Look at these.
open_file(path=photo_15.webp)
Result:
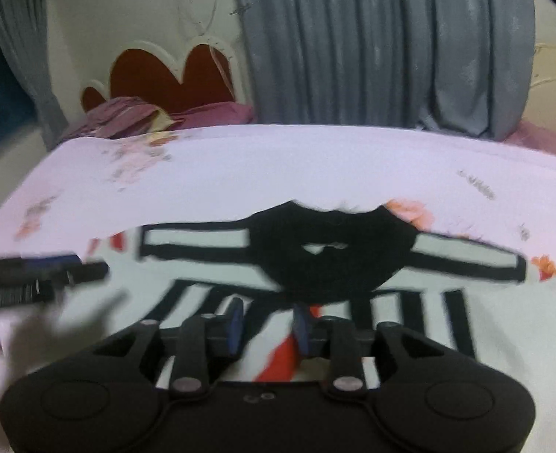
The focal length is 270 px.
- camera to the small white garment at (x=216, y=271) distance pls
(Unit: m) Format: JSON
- {"result_m": 0.236}
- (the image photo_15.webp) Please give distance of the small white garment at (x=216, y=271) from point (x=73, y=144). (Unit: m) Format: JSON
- {"result_m": 0.677}
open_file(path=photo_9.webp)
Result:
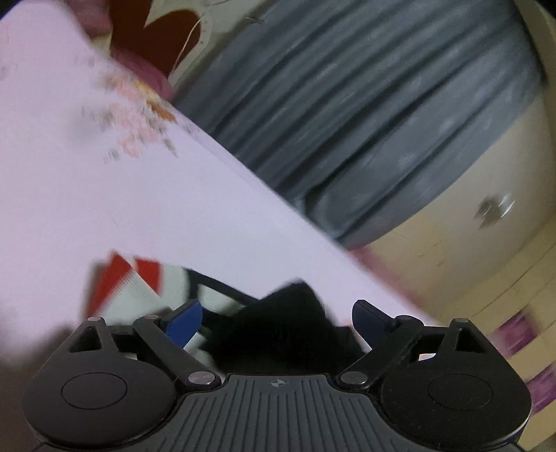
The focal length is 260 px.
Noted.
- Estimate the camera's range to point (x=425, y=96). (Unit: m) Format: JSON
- {"result_m": 1.218}
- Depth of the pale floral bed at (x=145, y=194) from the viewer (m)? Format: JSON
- {"result_m": 0.198}
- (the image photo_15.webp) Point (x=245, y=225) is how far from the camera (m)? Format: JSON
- {"result_m": 0.272}
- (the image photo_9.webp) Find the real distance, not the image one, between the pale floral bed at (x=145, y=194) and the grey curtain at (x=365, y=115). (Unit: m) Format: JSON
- {"result_m": 1.433}
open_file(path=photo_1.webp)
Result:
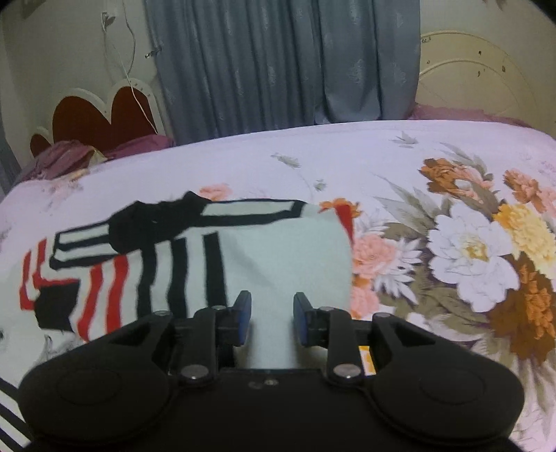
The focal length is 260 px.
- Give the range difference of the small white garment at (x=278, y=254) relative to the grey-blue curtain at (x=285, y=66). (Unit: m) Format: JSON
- {"result_m": -1.025}
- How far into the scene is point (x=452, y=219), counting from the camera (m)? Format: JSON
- {"result_m": 0.256}
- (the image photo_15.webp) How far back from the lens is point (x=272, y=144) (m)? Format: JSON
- {"result_m": 0.411}
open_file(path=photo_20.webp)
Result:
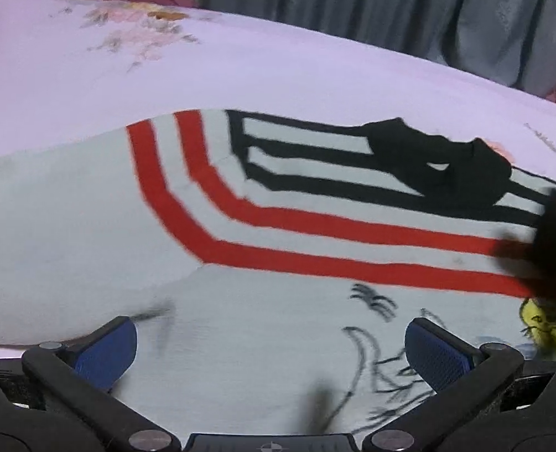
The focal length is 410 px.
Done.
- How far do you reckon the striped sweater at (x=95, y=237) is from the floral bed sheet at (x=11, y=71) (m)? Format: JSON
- {"result_m": 0.278}
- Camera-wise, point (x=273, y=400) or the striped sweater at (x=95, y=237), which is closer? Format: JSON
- {"result": "point (x=273, y=400)"}
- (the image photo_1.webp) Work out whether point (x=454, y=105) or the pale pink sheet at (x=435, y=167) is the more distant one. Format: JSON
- {"result": "point (x=454, y=105)"}
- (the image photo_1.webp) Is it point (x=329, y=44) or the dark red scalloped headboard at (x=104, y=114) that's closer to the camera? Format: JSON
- {"result": "point (x=329, y=44)"}
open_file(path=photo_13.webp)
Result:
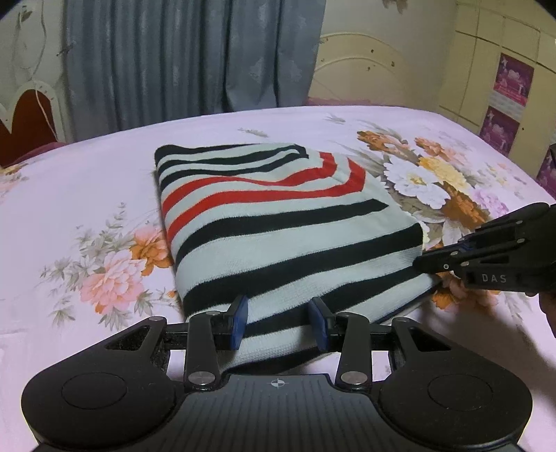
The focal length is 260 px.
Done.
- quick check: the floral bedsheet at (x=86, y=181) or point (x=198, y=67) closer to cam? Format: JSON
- {"result": "floral bedsheet at (x=86, y=181)"}
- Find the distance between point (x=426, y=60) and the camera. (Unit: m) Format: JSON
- {"result_m": 1.809}
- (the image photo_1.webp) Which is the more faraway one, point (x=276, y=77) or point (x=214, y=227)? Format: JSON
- {"result": "point (x=276, y=77)"}
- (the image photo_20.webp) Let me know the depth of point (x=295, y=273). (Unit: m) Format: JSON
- {"result_m": 0.260}
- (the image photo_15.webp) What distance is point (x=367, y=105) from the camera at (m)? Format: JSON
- {"result_m": 1.331}
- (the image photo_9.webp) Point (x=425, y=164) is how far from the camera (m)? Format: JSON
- {"result_m": 1.453}
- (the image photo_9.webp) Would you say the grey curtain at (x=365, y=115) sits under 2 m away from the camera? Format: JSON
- {"result": true}
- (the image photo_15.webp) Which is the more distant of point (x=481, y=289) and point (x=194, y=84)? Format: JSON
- {"result": "point (x=194, y=84)"}
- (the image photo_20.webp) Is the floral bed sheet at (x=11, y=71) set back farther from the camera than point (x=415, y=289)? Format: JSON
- {"result": true}
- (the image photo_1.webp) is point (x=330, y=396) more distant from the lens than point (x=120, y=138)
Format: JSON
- {"result": false}
